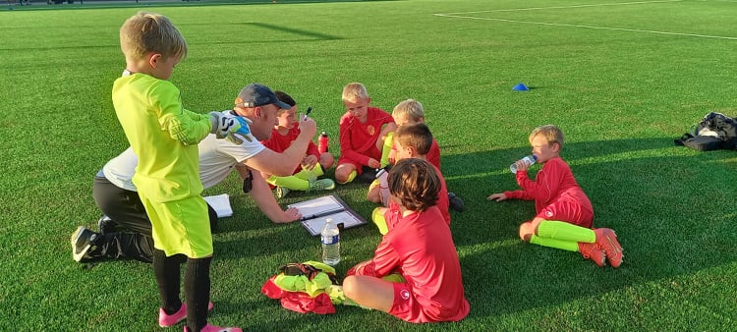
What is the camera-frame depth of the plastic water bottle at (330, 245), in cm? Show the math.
Edge pixels: (329, 218), (331, 266)
Physical size across the line of sight: about 36.0 cm
Size in pixels = sqrt((331 - 329)^2 + (266 - 218)^2) = 48 px
Focal length: about 500 px
Depth = focal length * physical size / size in pixels = 500 * 36.0 / 48 = 375.0 cm
